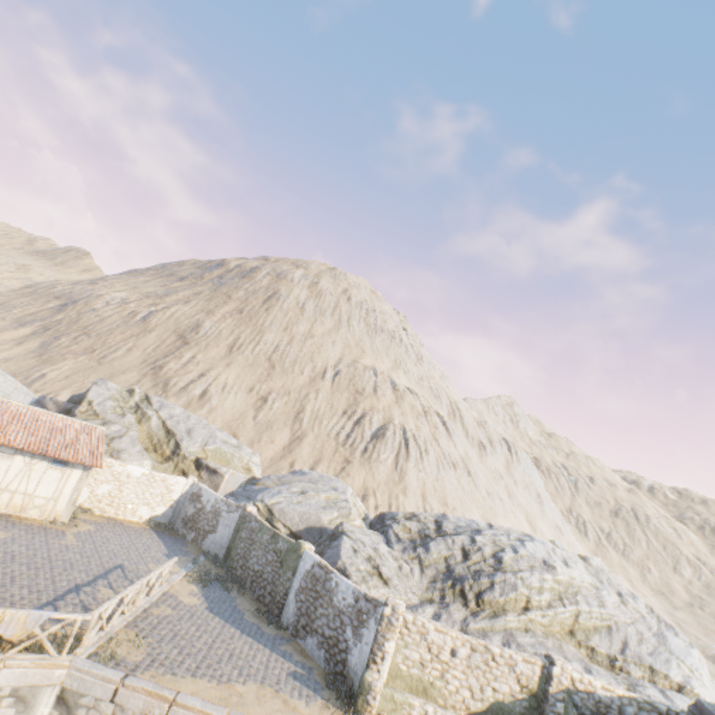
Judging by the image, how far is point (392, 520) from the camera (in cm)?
2844

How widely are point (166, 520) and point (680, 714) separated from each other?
26443 mm

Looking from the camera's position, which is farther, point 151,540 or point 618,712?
point 151,540

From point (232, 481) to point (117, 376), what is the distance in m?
32.4

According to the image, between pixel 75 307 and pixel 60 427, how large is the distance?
55.8m

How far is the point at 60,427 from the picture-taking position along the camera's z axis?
2423cm

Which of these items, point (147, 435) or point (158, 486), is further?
point (147, 435)

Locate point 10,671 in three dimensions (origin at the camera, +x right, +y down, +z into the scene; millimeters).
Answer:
(-8322, 7578, 11419)

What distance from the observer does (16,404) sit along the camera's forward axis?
24.0 metres

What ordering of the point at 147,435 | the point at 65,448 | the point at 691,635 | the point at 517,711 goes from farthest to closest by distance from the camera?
the point at 691,635 → the point at 147,435 → the point at 65,448 → the point at 517,711

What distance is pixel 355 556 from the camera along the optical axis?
22237 mm

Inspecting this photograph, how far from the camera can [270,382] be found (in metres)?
63.5

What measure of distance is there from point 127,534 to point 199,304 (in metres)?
56.8

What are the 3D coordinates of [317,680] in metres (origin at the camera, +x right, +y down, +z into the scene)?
(-1.35, 11.09, 15.99)

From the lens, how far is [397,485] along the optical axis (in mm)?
51823

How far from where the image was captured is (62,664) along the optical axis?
12123 millimetres

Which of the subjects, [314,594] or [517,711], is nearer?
[517,711]

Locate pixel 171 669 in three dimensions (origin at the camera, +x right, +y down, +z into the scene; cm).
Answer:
(-539, 910, 1371)

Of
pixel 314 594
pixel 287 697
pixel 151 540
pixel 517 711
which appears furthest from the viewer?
pixel 151 540

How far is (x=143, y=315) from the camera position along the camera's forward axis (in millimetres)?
70882

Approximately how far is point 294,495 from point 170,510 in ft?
25.6

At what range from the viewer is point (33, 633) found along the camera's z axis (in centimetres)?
1315

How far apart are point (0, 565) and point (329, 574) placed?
38.3ft
